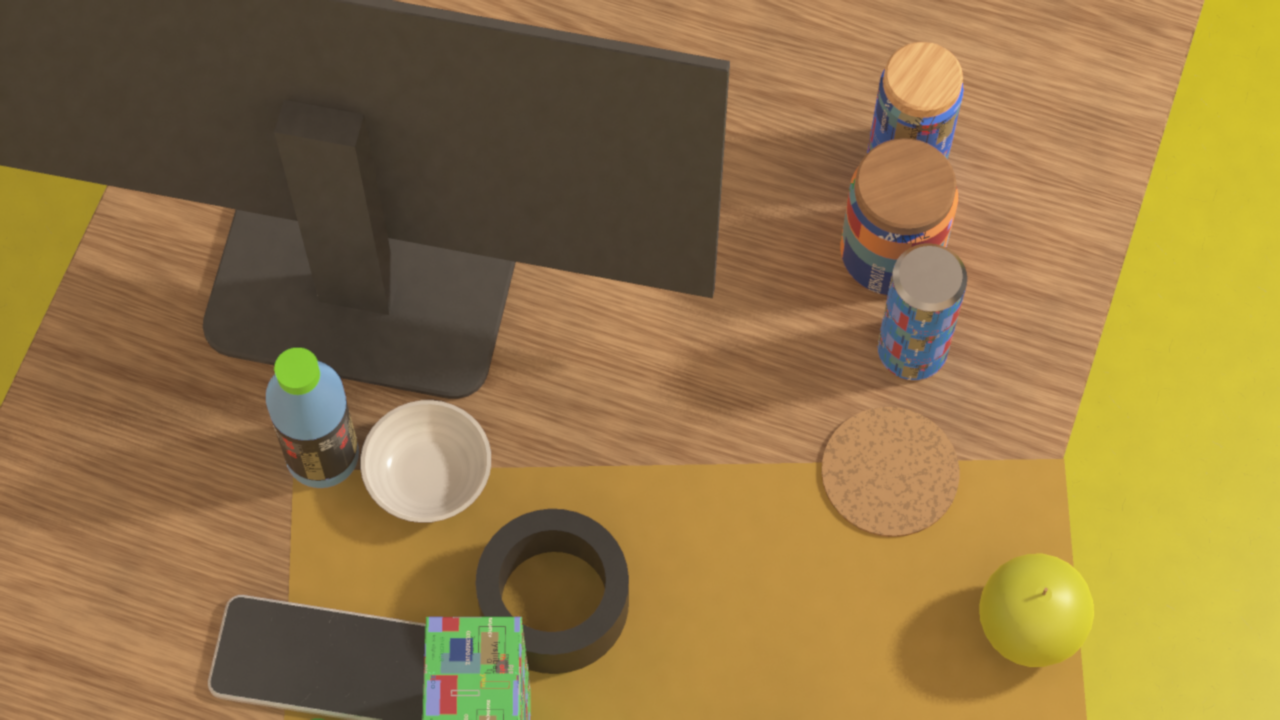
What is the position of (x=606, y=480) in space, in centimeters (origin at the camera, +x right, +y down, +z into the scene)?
(-2.5, 8.9, 194.9)

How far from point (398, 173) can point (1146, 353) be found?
121.4cm

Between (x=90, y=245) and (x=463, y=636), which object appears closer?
(x=463, y=636)

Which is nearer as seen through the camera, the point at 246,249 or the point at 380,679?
the point at 380,679

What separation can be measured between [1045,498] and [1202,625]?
31.91 inches

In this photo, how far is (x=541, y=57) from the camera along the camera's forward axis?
1637 mm

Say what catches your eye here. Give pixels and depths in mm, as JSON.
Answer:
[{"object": "coaster", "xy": [890, 472], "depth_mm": 1948}, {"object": "monitor", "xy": [377, 162], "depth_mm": 1818}]

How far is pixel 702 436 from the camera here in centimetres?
196.4

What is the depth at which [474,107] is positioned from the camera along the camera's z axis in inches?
67.52

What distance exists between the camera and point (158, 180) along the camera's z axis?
1.92 m

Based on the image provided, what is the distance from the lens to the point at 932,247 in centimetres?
187.7

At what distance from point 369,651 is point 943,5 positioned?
2.277 ft

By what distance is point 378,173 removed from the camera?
183.4cm

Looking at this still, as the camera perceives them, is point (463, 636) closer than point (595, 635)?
Yes

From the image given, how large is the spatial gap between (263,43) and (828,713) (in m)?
0.62

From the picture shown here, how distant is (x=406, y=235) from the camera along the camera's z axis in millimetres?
1918

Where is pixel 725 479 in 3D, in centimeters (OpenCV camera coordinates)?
(6.3, 8.8, 195.0)

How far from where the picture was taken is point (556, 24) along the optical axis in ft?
6.90
